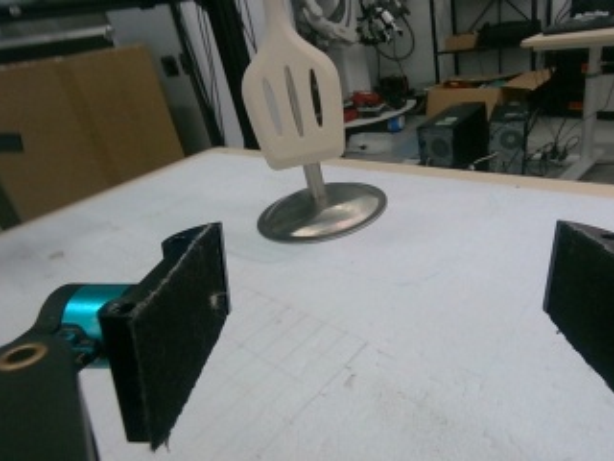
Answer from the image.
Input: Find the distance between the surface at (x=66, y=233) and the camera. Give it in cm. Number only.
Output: 59.2
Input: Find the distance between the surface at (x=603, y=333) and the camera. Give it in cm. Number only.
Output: 7.6
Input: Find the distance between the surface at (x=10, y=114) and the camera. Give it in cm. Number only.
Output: 170.9
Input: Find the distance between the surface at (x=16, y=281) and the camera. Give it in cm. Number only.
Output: 48.6
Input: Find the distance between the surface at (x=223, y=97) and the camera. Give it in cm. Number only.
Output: 165.3
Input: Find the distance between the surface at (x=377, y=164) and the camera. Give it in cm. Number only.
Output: 57.4
